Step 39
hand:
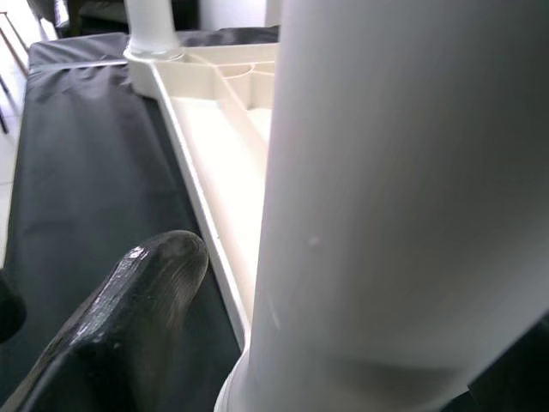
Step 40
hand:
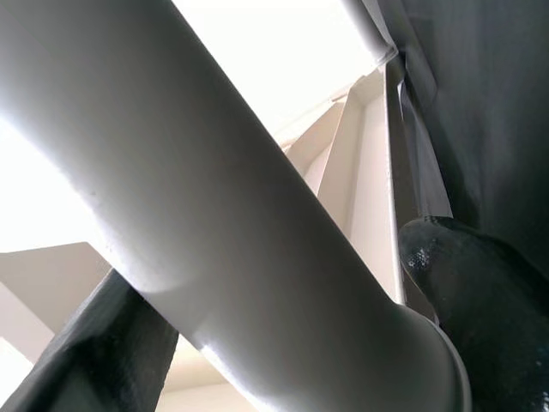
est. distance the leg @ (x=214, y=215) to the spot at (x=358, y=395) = 0.040 m
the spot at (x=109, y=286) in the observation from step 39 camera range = 0.067 m
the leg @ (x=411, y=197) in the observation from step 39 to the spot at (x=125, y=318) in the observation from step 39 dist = 0.052 m
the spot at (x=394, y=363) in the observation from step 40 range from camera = 0.063 m
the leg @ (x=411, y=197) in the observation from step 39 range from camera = 0.051 m
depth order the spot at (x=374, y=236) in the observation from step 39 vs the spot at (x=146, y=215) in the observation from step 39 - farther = The spot at (x=146, y=215) in the observation from step 39
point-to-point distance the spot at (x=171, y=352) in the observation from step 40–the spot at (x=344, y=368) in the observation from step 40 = 0.035 m
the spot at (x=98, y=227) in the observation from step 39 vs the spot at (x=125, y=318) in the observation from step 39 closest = The spot at (x=125, y=318) in the observation from step 39
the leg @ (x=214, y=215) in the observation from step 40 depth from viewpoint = 0.056 m
